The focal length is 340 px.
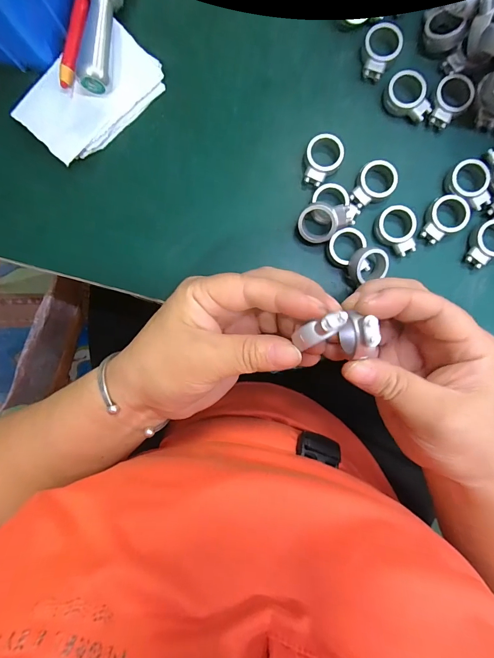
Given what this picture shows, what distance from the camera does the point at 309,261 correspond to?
0.243 meters

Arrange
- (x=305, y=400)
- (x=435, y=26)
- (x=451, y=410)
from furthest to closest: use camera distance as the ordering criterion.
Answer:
(x=305, y=400)
(x=435, y=26)
(x=451, y=410)

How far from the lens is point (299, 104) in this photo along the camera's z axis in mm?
242

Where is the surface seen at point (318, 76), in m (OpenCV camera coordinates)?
(0.051, -0.182, 0.242)

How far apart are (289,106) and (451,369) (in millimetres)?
208

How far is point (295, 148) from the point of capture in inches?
9.49

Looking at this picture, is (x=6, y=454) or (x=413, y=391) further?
(x=6, y=454)

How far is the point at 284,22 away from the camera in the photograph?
0.241 m

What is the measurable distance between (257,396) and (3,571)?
0.232m

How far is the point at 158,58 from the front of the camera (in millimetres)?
234

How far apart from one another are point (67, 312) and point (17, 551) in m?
0.371

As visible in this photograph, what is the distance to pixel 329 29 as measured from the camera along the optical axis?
0.240 meters

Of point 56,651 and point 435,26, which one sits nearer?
point 56,651

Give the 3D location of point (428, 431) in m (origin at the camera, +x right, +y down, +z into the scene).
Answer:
(0.091, 0.052, 0.168)

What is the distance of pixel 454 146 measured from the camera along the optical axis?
0.240 meters

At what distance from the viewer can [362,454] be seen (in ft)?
1.063

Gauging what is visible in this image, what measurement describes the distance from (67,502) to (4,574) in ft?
0.125

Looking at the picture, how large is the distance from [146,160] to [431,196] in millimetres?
205

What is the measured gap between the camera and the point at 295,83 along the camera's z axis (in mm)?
242

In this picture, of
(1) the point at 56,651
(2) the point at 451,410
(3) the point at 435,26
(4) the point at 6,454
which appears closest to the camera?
(1) the point at 56,651

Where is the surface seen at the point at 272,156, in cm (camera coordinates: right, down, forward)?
(1.8, -12.5, 24.2)

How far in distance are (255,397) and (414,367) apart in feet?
0.556

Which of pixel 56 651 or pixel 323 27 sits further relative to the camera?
pixel 323 27
